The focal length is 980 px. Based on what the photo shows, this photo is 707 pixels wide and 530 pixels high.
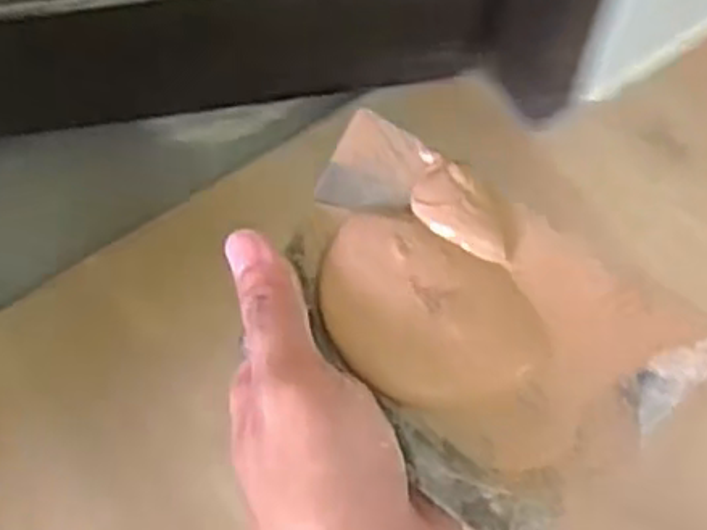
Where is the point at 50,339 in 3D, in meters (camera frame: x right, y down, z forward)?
(-0.228, 0.056, 0.751)

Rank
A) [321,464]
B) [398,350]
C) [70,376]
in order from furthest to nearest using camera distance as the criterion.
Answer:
[70,376] > [398,350] > [321,464]

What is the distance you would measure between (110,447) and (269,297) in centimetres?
45.6

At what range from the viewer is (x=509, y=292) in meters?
0.311

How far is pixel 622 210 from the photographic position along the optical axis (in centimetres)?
74.6

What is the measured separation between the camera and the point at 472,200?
0.321 metres

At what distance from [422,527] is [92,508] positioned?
0.471 m

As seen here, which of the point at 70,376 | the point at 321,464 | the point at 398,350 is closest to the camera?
the point at 321,464

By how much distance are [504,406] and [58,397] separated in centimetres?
50.8

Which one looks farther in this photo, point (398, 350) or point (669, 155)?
point (669, 155)

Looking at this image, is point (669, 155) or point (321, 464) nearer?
point (321, 464)

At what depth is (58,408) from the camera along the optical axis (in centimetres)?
73.2

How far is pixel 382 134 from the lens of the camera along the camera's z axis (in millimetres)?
343

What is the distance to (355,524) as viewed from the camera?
27.7 centimetres

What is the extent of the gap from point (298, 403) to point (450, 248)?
0.073 m

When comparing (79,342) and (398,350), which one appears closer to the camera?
(398,350)

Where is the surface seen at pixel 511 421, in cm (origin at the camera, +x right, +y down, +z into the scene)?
(4.9, 4.9, 30.2)

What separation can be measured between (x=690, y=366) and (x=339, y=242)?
4.75 inches

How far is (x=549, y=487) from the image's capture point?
0.294 m

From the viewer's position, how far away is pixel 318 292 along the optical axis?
332mm

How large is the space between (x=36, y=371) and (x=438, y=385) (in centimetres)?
50.8

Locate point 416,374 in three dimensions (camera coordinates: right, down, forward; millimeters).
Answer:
(20, 35, 310)

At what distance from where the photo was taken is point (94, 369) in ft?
2.450
